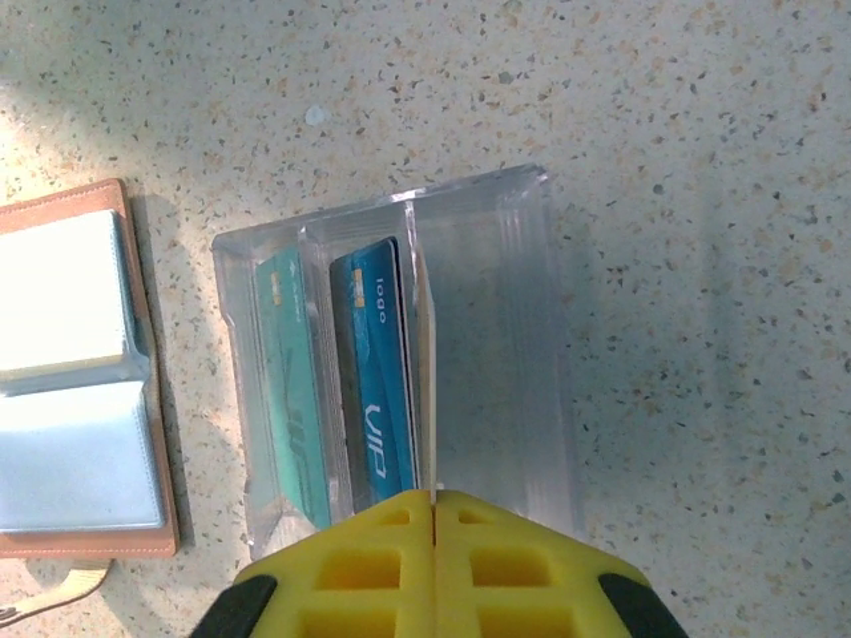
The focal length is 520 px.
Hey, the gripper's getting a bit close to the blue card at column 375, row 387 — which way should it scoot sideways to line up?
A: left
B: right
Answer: A: left
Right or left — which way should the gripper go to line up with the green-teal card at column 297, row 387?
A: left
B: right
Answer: A: left
